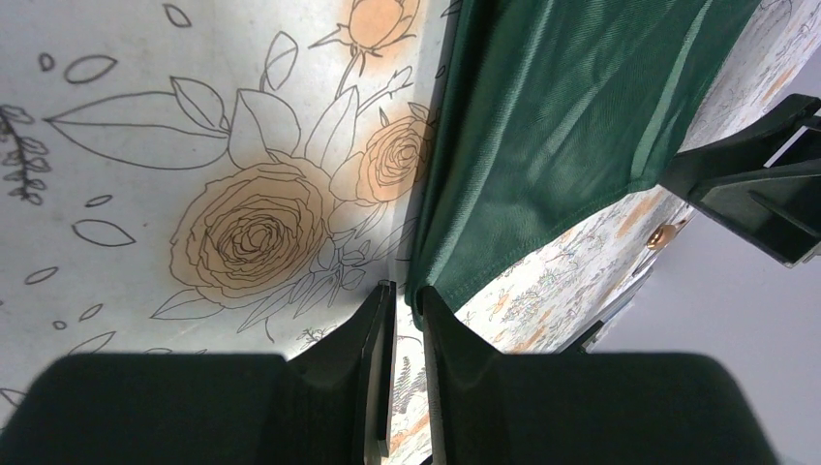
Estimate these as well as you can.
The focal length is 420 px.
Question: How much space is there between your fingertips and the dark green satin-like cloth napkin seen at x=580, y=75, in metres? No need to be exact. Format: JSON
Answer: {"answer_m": 0.10}

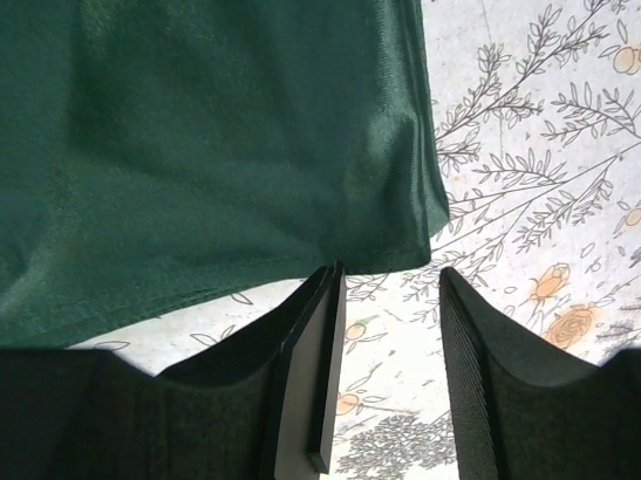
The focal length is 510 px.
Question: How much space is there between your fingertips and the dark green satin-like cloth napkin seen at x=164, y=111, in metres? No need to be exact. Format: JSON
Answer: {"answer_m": 0.07}

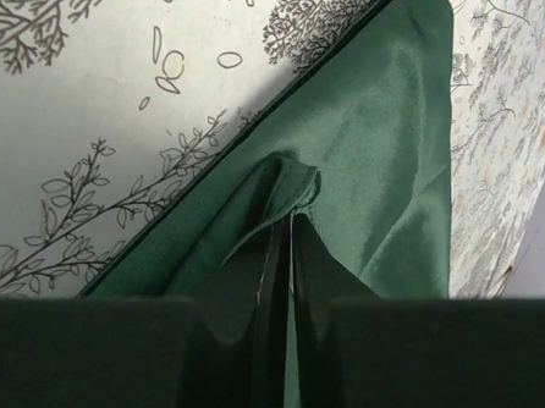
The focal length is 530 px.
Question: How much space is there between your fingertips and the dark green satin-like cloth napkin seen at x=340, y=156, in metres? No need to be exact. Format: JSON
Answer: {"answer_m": 0.03}

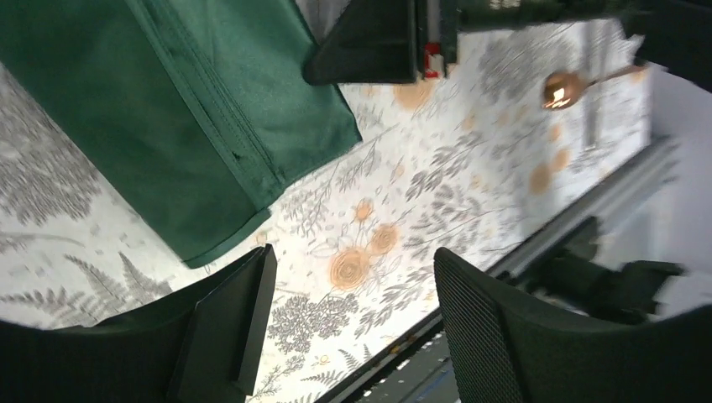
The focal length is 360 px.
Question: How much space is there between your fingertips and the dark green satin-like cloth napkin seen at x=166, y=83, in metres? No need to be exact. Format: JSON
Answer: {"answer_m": 0.15}

